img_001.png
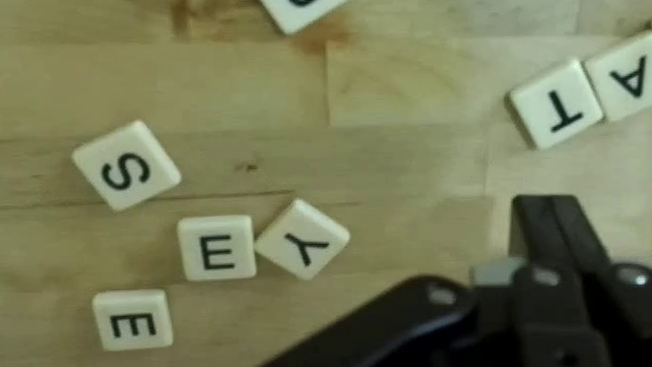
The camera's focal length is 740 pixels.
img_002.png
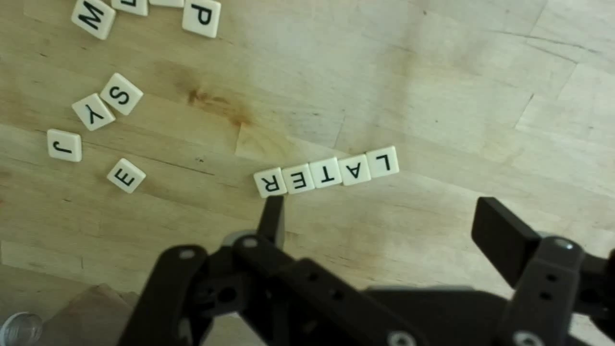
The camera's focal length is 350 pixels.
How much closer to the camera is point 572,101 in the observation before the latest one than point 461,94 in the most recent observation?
3.2 cm.

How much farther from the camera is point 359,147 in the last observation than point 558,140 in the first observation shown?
4.1 cm.

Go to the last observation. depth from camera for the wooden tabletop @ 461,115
21.8 cm.

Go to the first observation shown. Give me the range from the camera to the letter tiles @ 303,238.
20.0 cm.

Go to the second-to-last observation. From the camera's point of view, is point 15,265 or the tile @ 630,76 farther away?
Point 15,265.

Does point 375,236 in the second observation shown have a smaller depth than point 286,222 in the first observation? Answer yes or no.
No.

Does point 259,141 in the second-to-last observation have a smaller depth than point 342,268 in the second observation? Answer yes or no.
Yes.

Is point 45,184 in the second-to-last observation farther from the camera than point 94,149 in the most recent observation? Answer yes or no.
No.

